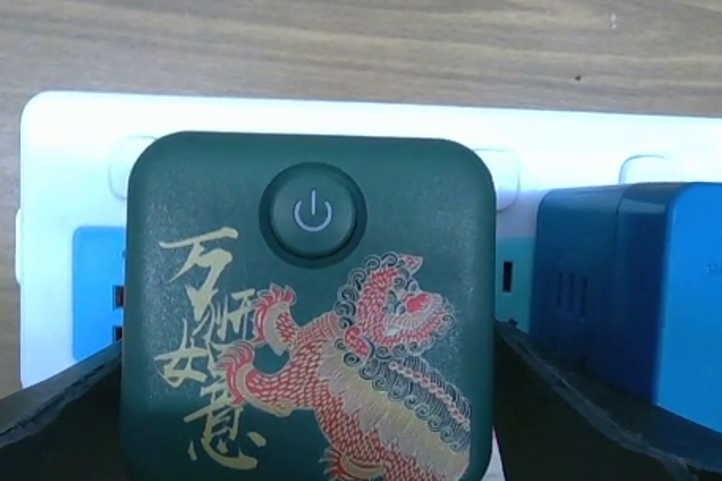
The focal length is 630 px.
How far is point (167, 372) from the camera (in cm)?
9.3
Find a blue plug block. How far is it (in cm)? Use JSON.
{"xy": [700, 304], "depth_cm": 9.7}
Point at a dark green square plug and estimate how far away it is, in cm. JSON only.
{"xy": [309, 320], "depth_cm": 9.3}
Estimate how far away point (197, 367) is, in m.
0.093
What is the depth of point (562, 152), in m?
0.155
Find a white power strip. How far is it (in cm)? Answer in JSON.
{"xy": [314, 113], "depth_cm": 16.9}
